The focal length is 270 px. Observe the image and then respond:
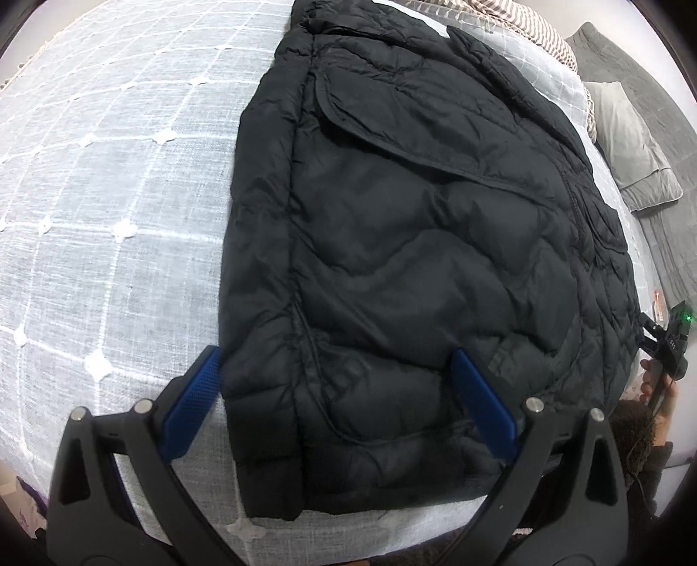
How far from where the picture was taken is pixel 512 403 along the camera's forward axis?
67 mm

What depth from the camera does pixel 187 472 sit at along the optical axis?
0.281 feet

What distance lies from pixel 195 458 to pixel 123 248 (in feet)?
0.356

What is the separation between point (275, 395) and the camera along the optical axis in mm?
88

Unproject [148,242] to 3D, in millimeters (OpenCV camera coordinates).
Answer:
(-95, -18, 110)

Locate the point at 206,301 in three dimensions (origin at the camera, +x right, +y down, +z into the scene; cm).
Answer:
(-6.0, 1.0, 11.2)

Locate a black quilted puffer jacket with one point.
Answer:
(414, 244)

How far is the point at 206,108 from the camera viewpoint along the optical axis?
14.0 cm

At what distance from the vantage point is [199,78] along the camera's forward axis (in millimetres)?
145

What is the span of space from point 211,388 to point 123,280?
0.072 metres

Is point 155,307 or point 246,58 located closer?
point 155,307

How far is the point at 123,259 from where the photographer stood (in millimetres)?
105

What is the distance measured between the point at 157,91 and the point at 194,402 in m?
0.214

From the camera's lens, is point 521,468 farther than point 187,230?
No

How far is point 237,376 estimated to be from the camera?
0.086 metres

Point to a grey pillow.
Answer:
[627,131]

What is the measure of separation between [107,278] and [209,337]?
67mm

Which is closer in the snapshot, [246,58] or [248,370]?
[248,370]

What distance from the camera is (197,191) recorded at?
12.4 centimetres
